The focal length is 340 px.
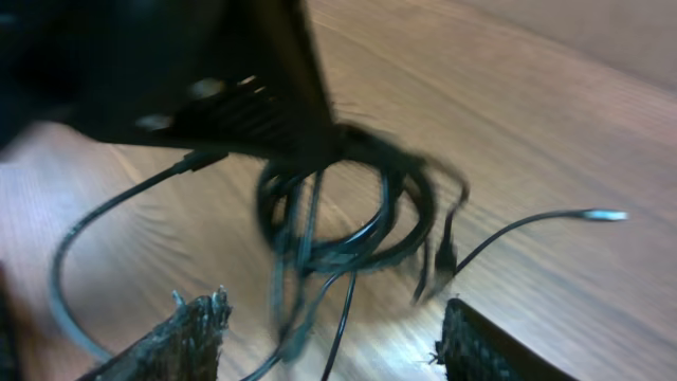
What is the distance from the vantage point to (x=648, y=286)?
0.303m

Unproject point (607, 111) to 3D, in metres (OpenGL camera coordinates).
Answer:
(0.317, 0.090, -0.396)

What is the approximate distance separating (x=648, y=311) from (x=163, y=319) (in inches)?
18.27

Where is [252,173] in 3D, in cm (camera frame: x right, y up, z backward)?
(-10.7, 2.0, -44.3)

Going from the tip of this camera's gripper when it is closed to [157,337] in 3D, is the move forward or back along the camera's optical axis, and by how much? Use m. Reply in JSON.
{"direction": "back", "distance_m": 0.027}

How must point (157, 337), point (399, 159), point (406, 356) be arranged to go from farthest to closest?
point (406, 356) > point (399, 159) > point (157, 337)

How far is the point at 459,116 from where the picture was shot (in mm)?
428

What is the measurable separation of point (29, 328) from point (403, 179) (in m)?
0.481

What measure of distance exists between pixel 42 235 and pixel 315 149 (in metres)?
0.516

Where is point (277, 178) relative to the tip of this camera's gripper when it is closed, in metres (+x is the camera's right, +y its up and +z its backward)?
(-0.025, 0.039, -0.057)

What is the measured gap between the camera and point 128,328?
37.0 centimetres

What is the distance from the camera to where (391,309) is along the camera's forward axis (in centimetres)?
33.2

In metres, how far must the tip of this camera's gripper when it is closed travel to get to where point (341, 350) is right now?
0.256

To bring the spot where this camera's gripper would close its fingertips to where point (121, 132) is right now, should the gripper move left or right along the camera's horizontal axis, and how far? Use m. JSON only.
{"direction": "left", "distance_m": 0.056}

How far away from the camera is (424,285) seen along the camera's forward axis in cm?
33.8

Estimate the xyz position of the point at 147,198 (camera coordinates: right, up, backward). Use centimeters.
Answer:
(-25.0, -1.3, -45.4)

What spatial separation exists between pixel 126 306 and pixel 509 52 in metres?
0.577

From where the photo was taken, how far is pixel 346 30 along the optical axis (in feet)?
1.808

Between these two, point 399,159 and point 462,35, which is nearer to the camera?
point 399,159

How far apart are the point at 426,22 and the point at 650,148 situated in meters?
0.331

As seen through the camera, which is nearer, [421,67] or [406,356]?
[406,356]

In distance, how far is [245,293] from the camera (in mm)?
366

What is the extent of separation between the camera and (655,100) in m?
0.392

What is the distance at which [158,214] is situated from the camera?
0.439 metres

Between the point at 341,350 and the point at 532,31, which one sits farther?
the point at 532,31

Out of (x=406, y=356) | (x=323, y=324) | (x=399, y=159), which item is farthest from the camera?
(x=323, y=324)

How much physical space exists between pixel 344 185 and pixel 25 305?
40.8 centimetres
